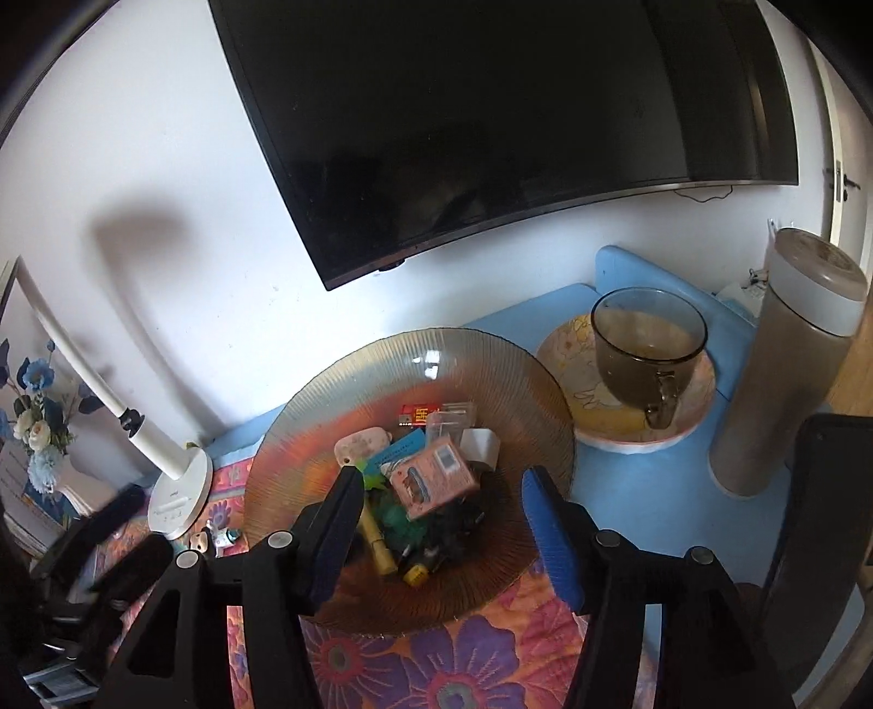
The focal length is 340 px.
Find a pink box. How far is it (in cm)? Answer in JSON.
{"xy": [434, 480], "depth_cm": 24.4}
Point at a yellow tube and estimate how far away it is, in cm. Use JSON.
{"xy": [377, 546], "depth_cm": 22.2}
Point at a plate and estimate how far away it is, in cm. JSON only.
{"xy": [573, 371], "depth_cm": 32.8}
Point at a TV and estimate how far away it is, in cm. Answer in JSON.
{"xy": [491, 109], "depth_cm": 21.3}
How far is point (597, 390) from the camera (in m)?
0.307
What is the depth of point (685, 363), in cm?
19.9
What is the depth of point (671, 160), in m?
0.261
